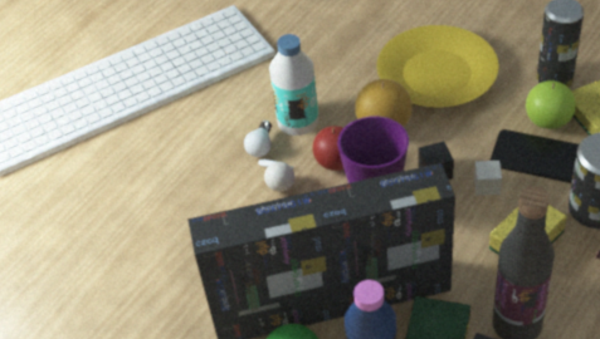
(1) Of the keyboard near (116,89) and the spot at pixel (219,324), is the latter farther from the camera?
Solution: no
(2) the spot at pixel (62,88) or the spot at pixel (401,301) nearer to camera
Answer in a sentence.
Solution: Checking the spot at pixel (62,88) against the spot at pixel (401,301), the one with less depth is the spot at pixel (401,301).
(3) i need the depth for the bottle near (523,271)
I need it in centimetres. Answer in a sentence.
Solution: The depth of the bottle near (523,271) is 108 cm.
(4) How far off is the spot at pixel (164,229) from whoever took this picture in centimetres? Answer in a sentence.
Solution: From the viewpoint of this photo, the spot at pixel (164,229) is 134 cm away.
